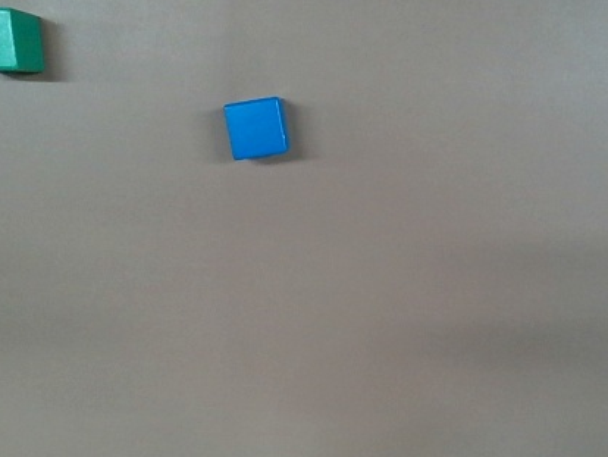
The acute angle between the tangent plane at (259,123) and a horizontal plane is 2 deg.
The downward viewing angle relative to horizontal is 78 deg.
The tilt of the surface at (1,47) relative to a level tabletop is 2 deg.
